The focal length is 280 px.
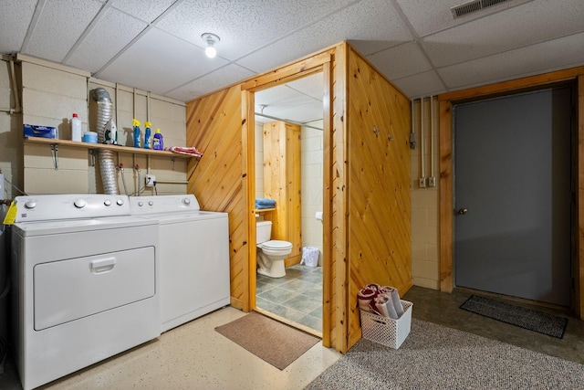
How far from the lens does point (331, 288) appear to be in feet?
6.65

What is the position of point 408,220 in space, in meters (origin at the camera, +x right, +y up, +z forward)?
(1.33, -0.29, 3.21)

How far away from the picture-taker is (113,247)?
1884 millimetres

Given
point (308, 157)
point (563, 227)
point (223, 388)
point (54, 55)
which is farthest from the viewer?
point (308, 157)

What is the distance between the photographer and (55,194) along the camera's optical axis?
2268 millimetres

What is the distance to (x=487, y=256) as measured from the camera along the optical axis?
2938 millimetres

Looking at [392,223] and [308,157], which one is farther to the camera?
[308,157]

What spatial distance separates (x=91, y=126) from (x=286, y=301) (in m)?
2.49

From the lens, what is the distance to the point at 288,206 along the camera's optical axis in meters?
4.16

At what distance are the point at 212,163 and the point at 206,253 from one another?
0.95 meters

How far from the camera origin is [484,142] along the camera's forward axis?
2938 mm

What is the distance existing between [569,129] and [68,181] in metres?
4.42

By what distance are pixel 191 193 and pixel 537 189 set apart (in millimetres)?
3534

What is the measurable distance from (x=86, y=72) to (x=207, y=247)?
5.97ft

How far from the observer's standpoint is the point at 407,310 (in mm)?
2174

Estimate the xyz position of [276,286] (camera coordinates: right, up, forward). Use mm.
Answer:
(-178, -1082, 3332)

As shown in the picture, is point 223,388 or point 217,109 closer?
point 223,388

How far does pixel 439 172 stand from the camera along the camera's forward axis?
10.1ft

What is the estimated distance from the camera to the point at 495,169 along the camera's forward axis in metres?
2.88

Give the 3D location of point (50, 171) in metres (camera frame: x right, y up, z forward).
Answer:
(-1.94, 0.19, 2.26)

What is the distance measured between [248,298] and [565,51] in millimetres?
3239

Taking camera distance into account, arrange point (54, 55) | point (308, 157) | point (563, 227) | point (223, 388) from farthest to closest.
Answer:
point (308, 157) > point (563, 227) > point (54, 55) > point (223, 388)

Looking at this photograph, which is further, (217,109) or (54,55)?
(217,109)
